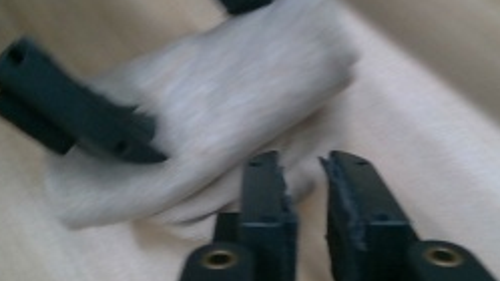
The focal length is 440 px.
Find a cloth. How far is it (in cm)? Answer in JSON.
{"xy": [235, 87], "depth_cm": 10.5}
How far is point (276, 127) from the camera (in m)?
0.105
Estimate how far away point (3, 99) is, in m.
0.089
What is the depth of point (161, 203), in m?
0.115
